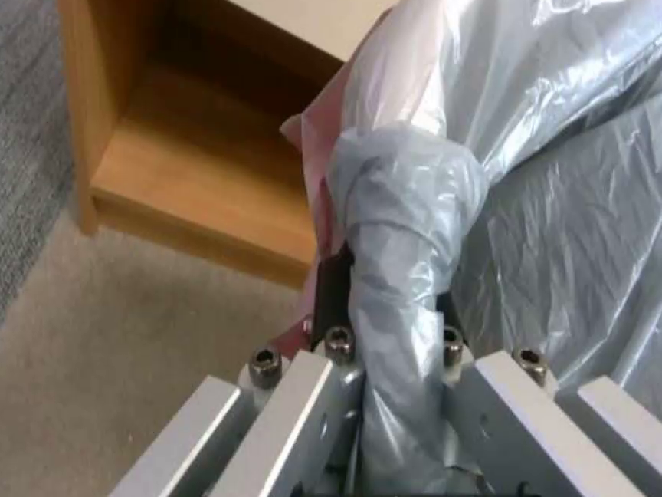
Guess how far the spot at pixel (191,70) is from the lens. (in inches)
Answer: It's 21.1 in away.
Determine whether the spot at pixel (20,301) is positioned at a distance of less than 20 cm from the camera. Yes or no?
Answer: No.
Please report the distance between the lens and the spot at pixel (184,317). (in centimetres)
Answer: 45.0 cm or so.
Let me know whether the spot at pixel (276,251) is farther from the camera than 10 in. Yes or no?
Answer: Yes.
